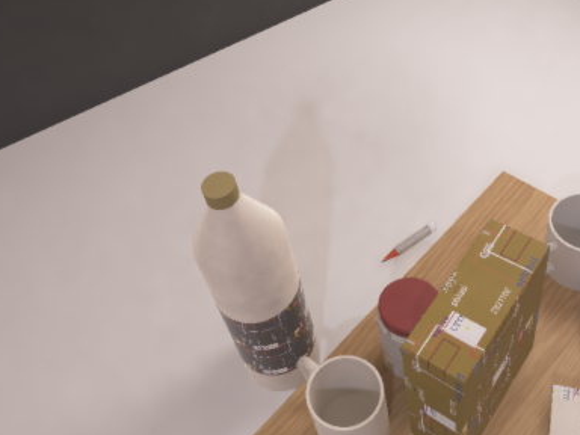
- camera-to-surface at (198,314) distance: 90 centimetres.
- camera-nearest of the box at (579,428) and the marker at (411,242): The box.
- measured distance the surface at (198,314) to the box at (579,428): 45 centimetres.
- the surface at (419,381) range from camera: 64 centimetres.
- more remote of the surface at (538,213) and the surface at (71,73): The surface at (71,73).
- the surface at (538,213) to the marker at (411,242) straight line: 17 centimetres.
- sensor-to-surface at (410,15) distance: 119 centimetres.
